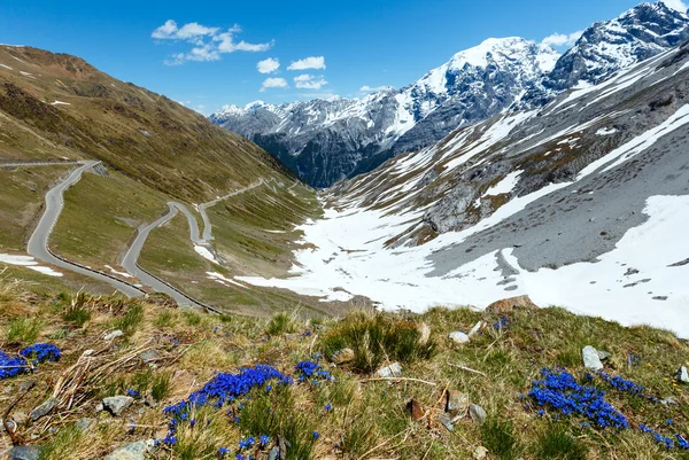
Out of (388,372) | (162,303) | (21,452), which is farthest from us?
(162,303)

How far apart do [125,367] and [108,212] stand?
88.2 meters

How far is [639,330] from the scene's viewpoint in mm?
9555

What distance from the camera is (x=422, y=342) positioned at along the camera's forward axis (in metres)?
6.58

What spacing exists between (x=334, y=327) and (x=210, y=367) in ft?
10.7

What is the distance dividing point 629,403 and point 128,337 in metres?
8.66

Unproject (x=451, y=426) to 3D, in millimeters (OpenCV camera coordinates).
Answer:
(1444, 2641, 4543)

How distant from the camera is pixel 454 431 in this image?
4438mm

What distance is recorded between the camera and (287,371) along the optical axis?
5746 mm

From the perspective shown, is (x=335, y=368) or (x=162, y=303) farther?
(x=162, y=303)

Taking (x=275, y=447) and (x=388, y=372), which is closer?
(x=275, y=447)

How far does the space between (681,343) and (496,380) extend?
712 centimetres

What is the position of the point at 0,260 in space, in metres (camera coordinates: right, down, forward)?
(-39.90, 3.60, 39.19)

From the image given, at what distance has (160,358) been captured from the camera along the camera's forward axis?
538 centimetres

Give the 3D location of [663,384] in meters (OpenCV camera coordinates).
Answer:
(5.73, 2.79, 6.08)

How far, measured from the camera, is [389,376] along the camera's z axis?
5688 mm

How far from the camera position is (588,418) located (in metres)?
4.90

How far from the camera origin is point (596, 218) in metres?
61.5

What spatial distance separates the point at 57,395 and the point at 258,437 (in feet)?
7.57

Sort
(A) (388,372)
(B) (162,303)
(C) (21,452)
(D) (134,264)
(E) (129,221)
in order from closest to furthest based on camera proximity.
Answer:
(C) (21,452)
(A) (388,372)
(B) (162,303)
(D) (134,264)
(E) (129,221)

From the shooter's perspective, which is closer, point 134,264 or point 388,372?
point 388,372

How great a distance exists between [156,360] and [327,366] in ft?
9.13

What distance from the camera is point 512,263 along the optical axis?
5897 centimetres
